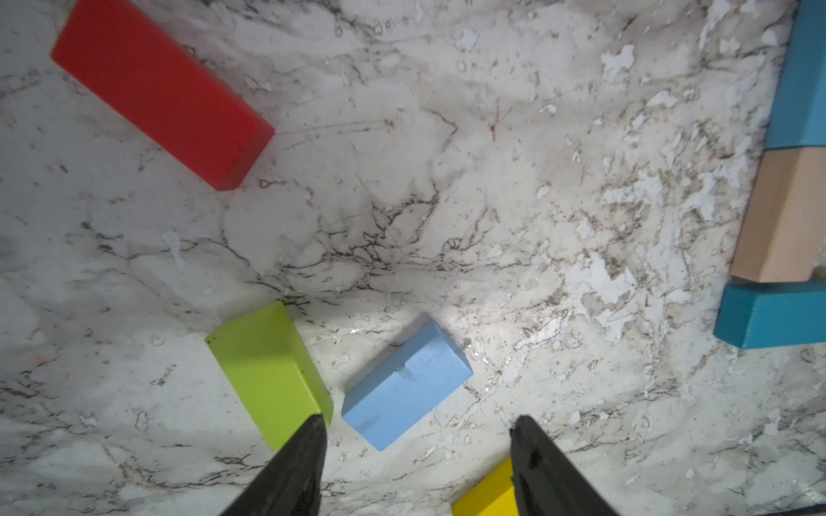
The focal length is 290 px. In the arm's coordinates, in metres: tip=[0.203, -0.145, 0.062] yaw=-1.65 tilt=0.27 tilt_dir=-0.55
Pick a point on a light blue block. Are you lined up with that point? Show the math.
Light blue block: at (426, 370)
Going straight down, the gripper lands at: (406, 357)
Error right in the image: about 0.010 m
Error up in the image: about -0.006 m
Image right, in the arm's axes = (cos(yaw), sin(yaw)) = (cos(-1.65), sin(-1.65)) = (-0.079, -0.997)
Image up, in the arm's axes = (-sin(yaw), cos(yaw)) = (0.997, -0.079)
Move = error right * image right + error up * image up = 0.010 * (-0.079, -0.997) + (-0.006) * (0.997, -0.079) = (-0.007, -0.009) m
New position = tip + move = (0.203, -0.145) + (-0.007, -0.009) = (0.196, -0.154) m
Distance to move = sqrt((-0.007)^2 + (-0.009)^2) = 0.011 m
Lined up (within 0.02 m)? 0.011 < 0.02, so yes
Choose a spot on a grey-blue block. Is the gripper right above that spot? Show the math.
Grey-blue block: at (747, 323)
Going straight down, the gripper lands at: (406, 357)
Error right in the image: about 0.178 m
Error up in the image: about 0.006 m
Image right, in the arm's axes = (cos(yaw), sin(yaw)) = (cos(-1.65), sin(-1.65)) = (-0.079, -0.997)
Image up, in the arm's axes = (-sin(yaw), cos(yaw)) = (0.997, -0.079)
Move = error right * image right + error up * image up = 0.178 * (-0.079, -0.997) + 0.006 * (0.997, -0.079) = (-0.008, -0.178) m
New position = tip + move = (0.203, -0.145) + (-0.008, -0.178) = (0.195, -0.323) m
Distance to move = sqrt((-0.008)^2 + (-0.178)^2) = 0.178 m
Lined up (within 0.02 m)? 0.178 >= 0.02, so no
